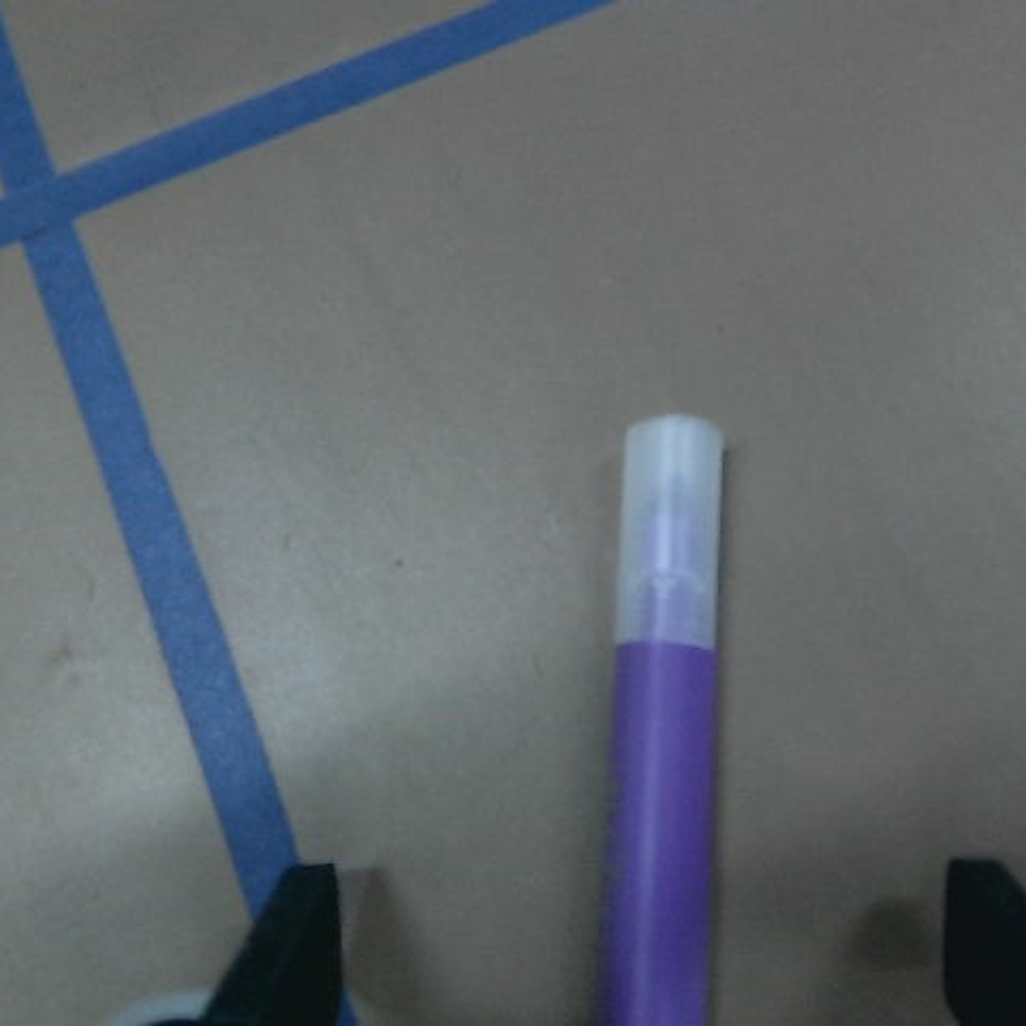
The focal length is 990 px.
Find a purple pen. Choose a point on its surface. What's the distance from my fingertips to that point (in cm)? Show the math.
Where the fingertips would meet: pixel (646, 872), depth ≈ 16.0 cm
Purple pen: pixel (657, 918), depth ≈ 14.2 cm
Forward = object depth - fingertip depth = 14.2 - 16.0 = -1.8 cm
Right of the fingertips ≈ 0.0 cm
Down from the fingertips ≈ 0.0 cm
Total distance = √(forward² + right² + down²) = √((-1.8)² + 0.0² + 0.0²) = 1.8 cm
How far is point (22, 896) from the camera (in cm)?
15.4
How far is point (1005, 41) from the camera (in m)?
0.18
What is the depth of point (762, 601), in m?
0.16
